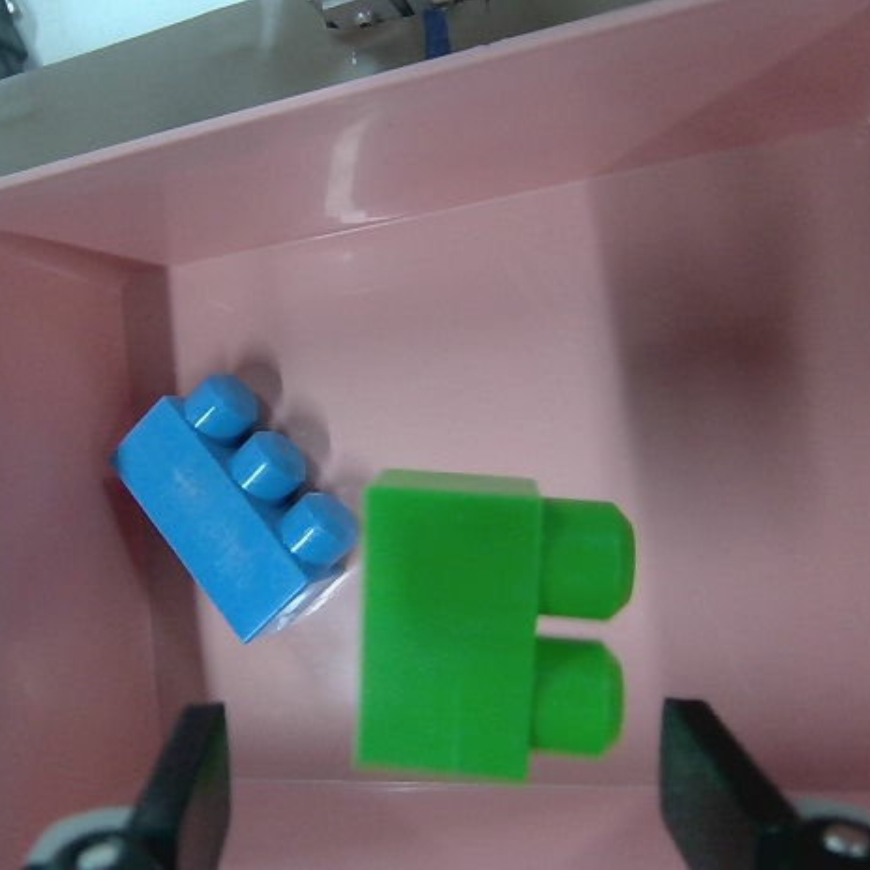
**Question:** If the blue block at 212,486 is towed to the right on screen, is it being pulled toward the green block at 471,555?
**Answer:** yes

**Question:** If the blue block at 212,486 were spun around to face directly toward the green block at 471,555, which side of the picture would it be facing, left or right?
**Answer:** right

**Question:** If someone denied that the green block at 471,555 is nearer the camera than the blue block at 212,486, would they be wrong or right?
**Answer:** wrong

